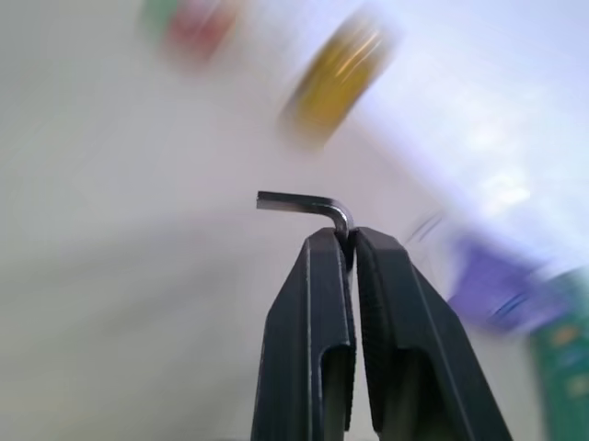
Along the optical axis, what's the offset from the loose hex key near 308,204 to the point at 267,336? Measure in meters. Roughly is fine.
-0.04

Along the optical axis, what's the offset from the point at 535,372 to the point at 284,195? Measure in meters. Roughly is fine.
-0.24

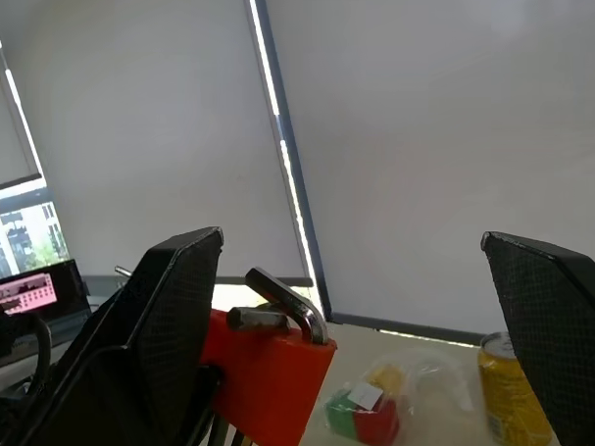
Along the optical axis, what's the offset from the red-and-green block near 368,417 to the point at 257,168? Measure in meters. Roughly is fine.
0.44

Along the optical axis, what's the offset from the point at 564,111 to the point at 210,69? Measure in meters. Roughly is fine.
0.34

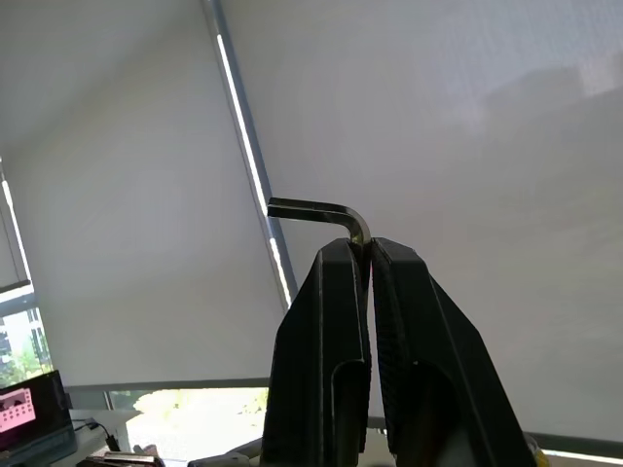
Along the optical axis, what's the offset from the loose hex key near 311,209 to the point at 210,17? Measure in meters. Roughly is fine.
0.66

